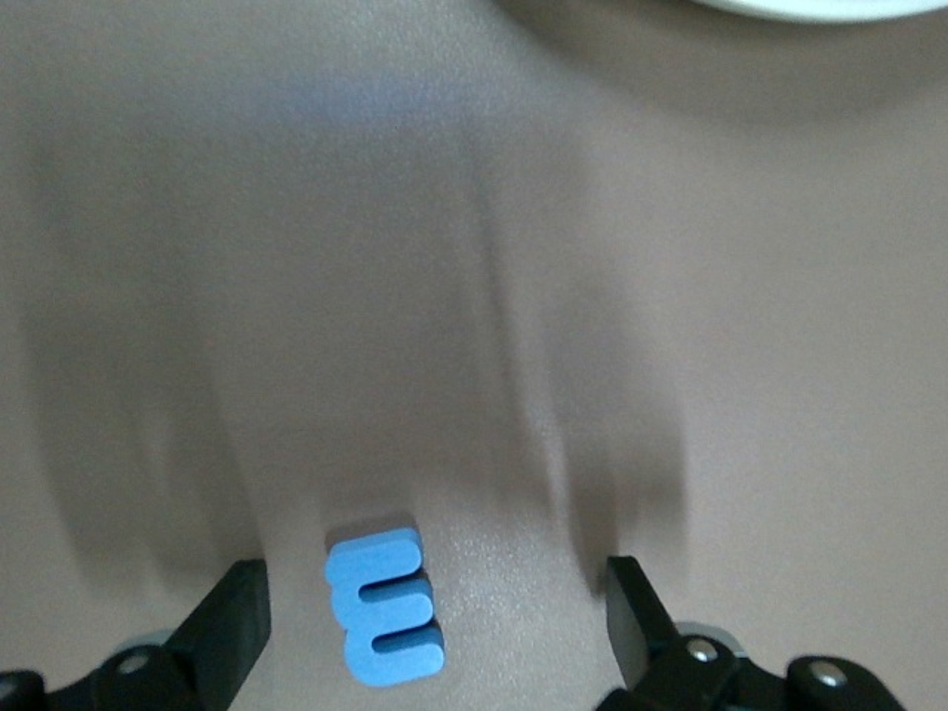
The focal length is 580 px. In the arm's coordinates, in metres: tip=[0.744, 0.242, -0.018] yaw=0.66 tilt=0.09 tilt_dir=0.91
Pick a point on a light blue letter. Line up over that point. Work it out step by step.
Light blue letter: at (385, 608)
Where the gripper would land: (439, 566)
Gap right in the image ≈ -0.014 m
Gap up in the image ≈ 0.001 m
Image right, in the arm's axes = (cos(yaw), sin(yaw)) = (cos(0.66), sin(0.66)) = (0.790, 0.613)
Image up, in the arm's axes = (-sin(yaw), cos(yaw)) = (-0.613, 0.790)
Move = gap right * image right + gap up * image up = -0.014 * (0.790, 0.613) + 0.001 * (-0.613, 0.790) = (-0.012, -0.008) m
Goal = tip + move = (0.744, 0.242) + (-0.012, -0.008) = (0.732, 0.234) m
Distance to move = sqrt((-0.012)^2 + (-0.008)^2) = 0.014 m
Lined up before the move (within 0.02 m)? 0.014 < 0.02, so yes
